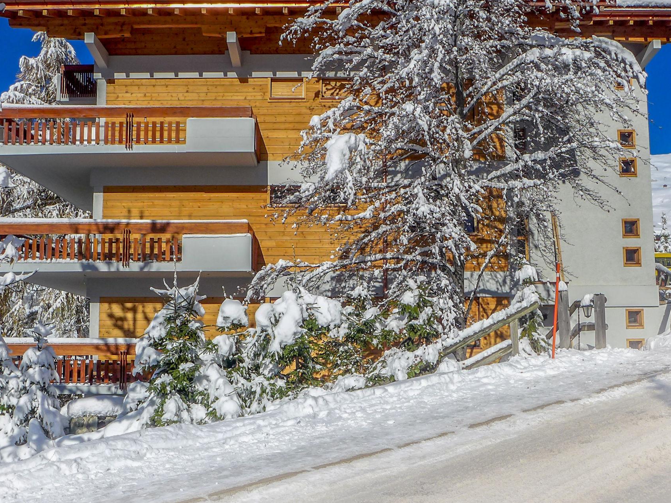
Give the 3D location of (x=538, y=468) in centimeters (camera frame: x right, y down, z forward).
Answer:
(180, 193, 520)

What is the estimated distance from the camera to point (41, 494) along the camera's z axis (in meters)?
4.97

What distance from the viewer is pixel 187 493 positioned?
15.9ft

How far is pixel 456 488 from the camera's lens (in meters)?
4.80

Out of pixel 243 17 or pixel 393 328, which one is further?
pixel 243 17

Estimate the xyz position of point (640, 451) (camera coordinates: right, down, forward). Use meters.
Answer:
(2.88, 1.89, 5.55)

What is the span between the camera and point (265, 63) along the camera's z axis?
683 inches

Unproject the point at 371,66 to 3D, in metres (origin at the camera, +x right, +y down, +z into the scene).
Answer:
(0.91, -4.67, 15.12)

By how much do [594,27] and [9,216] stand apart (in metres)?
19.9

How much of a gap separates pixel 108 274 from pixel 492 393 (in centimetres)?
1112

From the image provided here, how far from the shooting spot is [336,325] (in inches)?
403

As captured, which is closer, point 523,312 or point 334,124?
point 523,312

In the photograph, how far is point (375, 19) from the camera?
1679 centimetres

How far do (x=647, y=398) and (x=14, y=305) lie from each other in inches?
822

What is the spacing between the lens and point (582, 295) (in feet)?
56.2

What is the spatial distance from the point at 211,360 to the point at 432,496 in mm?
5675

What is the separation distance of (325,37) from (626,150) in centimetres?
839

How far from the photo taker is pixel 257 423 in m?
6.95

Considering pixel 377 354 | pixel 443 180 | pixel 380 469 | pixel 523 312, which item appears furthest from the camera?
pixel 377 354

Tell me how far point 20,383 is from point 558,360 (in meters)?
9.37

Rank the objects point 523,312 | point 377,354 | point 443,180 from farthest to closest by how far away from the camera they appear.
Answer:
1. point 377,354
2. point 443,180
3. point 523,312

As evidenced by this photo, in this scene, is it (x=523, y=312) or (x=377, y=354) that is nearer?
(x=523, y=312)

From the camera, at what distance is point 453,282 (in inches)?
535
